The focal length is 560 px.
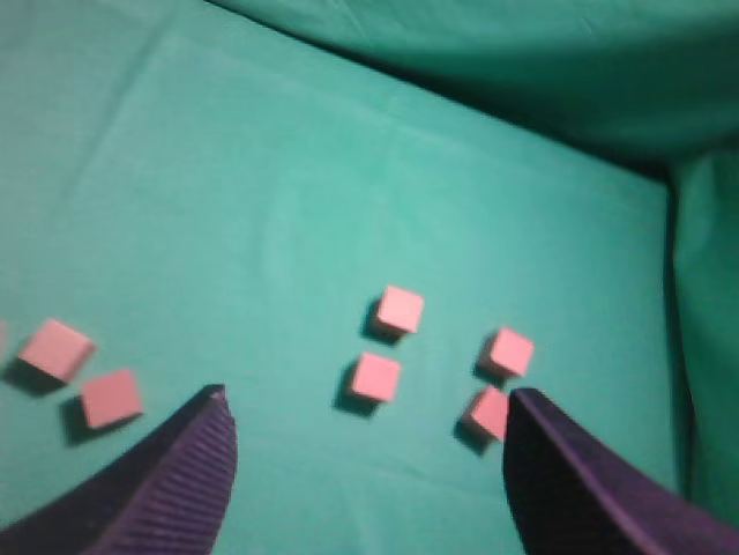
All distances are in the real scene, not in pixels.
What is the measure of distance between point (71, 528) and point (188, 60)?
19.74 inches

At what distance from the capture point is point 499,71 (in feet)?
1.796

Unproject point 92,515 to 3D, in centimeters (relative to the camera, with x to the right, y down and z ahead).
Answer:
(-3.5, 3.2, 7.1)

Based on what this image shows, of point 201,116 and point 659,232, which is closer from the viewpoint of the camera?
point 201,116

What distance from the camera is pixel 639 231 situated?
0.572 metres

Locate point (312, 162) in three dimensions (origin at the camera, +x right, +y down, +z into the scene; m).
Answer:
(-0.053, -0.084, 0.503)

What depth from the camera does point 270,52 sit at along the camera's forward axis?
53.3cm

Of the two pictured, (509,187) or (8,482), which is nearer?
(8,482)

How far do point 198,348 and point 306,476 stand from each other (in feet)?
0.402

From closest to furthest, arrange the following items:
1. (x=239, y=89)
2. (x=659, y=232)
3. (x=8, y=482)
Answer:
1. (x=8, y=482)
2. (x=239, y=89)
3. (x=659, y=232)

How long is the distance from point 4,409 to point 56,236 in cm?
12.5

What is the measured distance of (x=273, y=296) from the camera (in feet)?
1.478

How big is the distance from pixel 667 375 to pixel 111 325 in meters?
0.472

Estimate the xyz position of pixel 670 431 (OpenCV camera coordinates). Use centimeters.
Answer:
(26.0, 15.3, 49.8)

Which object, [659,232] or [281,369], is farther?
[659,232]

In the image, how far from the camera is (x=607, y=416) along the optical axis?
487mm

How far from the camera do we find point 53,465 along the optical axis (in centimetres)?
37.0

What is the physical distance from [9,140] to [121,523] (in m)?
0.464

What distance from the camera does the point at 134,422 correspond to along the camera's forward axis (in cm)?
39.2

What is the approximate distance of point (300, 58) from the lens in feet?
1.770

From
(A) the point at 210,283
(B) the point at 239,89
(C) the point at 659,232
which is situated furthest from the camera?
(C) the point at 659,232

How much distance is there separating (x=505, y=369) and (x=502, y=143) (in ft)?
0.768

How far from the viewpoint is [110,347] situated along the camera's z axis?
1.330 ft
